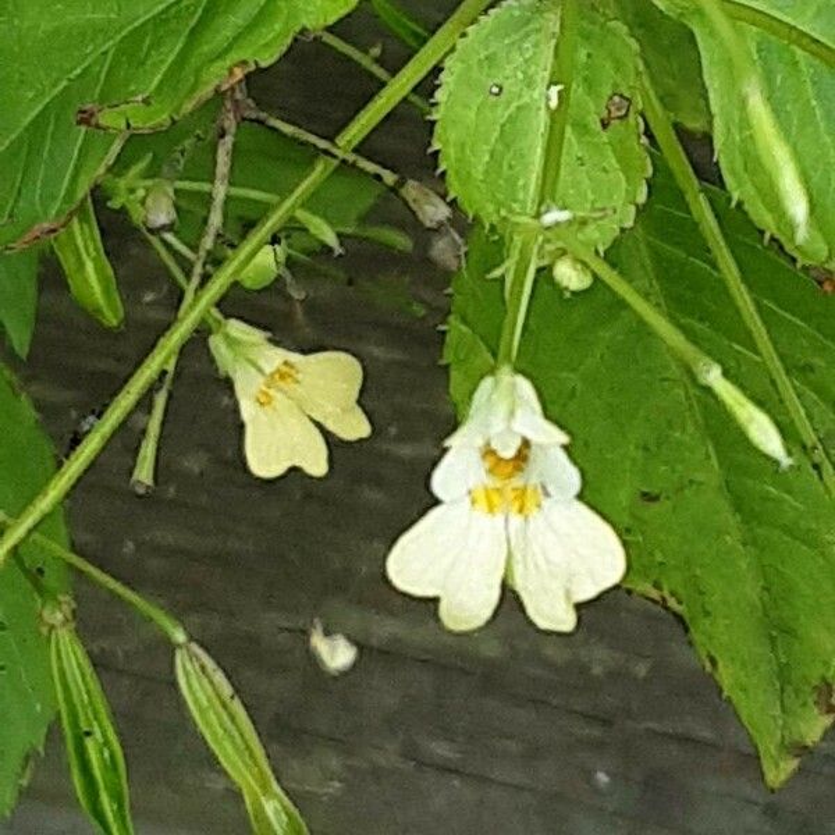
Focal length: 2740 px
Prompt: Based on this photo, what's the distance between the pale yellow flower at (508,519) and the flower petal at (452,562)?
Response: about 0.004 m

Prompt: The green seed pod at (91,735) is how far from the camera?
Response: about 0.157 m

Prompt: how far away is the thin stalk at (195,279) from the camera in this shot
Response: about 0.159 m

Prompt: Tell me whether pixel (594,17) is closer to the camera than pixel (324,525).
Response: yes

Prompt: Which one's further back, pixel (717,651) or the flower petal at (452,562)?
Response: pixel (717,651)

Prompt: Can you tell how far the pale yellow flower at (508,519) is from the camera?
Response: about 0.145 m

